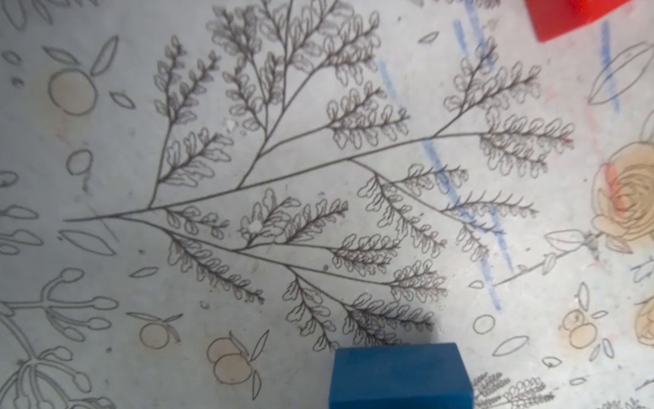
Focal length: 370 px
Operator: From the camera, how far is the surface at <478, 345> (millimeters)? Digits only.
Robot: 99
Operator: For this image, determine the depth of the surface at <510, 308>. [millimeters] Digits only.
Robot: 97
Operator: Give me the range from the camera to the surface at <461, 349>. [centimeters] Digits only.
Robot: 9.9
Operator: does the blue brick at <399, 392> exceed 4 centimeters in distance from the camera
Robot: Yes.
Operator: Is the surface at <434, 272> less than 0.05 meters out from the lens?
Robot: No.
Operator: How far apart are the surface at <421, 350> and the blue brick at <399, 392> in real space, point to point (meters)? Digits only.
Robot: 0.017
